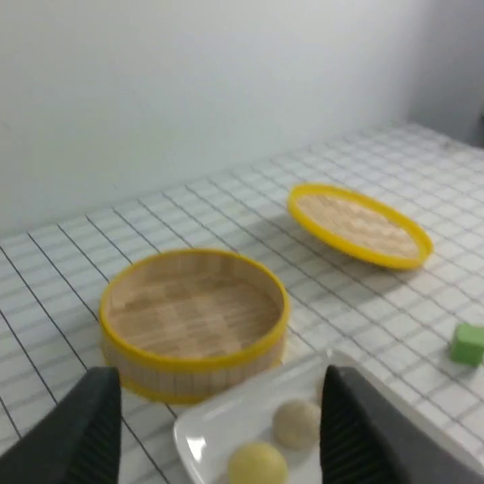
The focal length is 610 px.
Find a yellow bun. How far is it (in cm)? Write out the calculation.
Location: (264, 462)
Edge pixels: (228, 462), (286, 462)
Size in the image = 286 - 228 = 58 px
Real size ~ 5.3 cm
Depth = focal length * real size / size in the image = 610 * 5.3 / 58 = 55.7 cm
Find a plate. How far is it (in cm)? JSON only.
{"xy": [228, 422], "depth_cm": 63.3}
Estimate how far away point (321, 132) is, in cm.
122.0
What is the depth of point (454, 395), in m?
0.674
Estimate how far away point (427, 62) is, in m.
1.276
